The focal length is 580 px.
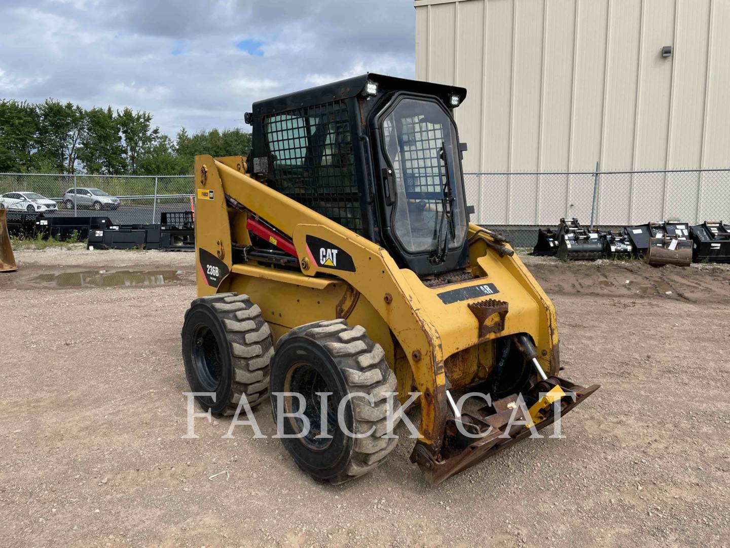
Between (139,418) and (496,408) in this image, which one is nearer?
(496,408)

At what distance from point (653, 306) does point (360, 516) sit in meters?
6.35

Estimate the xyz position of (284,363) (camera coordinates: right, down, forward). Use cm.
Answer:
(-50, 55, 361)

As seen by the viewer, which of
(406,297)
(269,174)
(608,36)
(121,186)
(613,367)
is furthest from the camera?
(121,186)

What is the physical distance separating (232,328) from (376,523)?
5.63ft

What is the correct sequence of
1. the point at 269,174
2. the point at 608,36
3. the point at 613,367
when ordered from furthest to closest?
the point at 608,36 > the point at 613,367 > the point at 269,174

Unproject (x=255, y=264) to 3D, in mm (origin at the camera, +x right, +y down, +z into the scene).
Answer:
(-883, -76, 4699)

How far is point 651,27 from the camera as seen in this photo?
13.9m

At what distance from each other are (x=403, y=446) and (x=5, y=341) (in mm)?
4989

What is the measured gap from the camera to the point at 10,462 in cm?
374

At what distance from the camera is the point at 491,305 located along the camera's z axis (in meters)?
3.67

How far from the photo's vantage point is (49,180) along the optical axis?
20.9 m

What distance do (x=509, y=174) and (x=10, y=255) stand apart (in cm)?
1125

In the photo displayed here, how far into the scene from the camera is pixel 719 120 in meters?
13.8

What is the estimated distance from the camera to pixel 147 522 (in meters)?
3.12

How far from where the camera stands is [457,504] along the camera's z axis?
328cm

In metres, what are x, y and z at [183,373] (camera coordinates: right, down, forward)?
(-1.70, 0.93, 5.45)

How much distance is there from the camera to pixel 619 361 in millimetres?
5699

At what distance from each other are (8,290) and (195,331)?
6761mm

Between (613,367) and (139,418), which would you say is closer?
(139,418)

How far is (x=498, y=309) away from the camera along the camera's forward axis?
3604 millimetres

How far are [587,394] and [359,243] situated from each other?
174 centimetres
